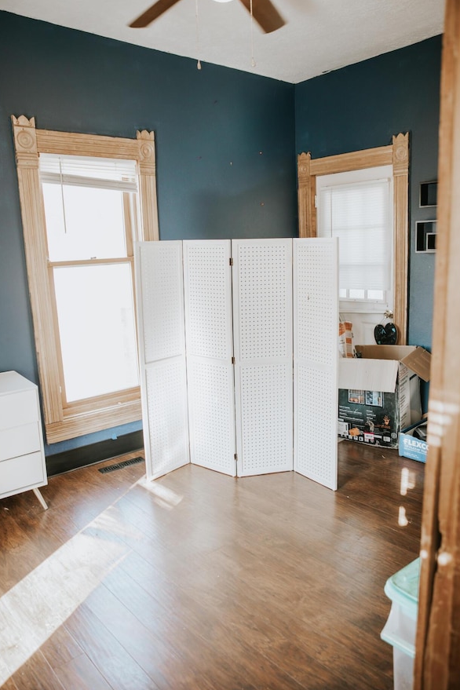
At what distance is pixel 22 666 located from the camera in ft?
7.48

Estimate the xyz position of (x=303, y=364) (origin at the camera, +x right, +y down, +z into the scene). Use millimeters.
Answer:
(514, 138, 3792)

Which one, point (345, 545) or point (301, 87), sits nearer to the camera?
point (345, 545)

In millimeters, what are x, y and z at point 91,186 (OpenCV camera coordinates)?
(-1049, -1201, 4115)

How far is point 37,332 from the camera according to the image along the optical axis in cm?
388

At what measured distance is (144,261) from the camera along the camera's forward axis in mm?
3712

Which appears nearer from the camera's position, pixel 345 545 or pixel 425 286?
pixel 345 545

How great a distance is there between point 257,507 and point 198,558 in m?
0.64

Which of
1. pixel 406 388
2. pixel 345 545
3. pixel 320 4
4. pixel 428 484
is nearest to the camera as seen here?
pixel 428 484

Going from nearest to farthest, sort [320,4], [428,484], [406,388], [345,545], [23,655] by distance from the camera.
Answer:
1. [428,484]
2. [23,655]
3. [345,545]
4. [320,4]
5. [406,388]

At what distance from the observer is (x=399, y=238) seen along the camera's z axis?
4.79 metres

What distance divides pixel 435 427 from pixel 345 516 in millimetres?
2634

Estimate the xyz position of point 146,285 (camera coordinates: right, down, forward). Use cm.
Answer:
(-58, -41, 376)

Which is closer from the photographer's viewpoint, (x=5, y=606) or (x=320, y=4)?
(x=5, y=606)

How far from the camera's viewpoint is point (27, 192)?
3.73 meters

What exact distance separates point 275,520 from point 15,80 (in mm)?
3355

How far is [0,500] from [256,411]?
6.13 ft

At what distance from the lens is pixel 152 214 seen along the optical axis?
444cm

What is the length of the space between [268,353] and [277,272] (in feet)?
1.87

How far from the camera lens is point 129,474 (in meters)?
4.11

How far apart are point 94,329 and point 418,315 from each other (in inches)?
109

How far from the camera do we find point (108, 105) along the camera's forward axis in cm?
413

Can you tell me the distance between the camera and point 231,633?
2421mm
